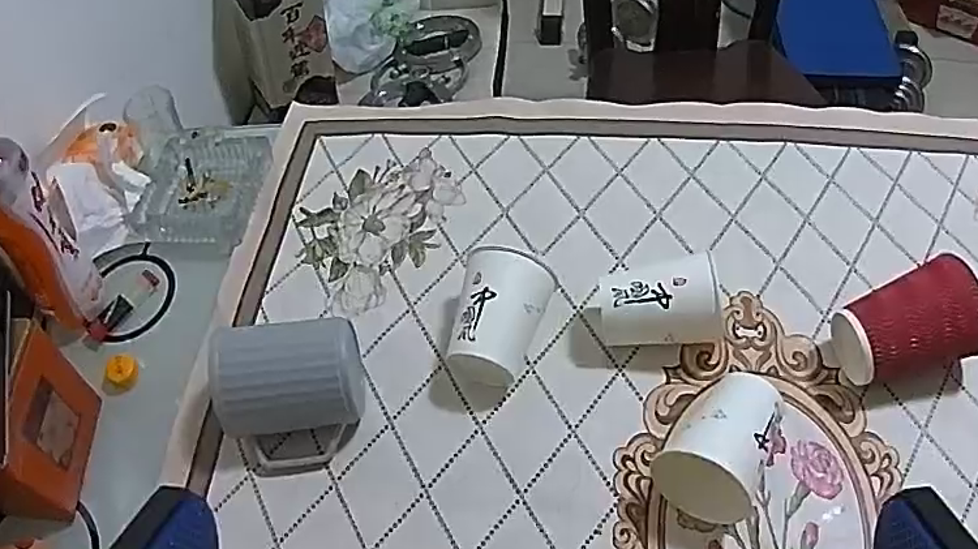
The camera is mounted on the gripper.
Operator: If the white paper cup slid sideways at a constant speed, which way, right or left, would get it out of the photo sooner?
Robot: right
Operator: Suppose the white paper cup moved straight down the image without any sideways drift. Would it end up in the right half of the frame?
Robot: yes
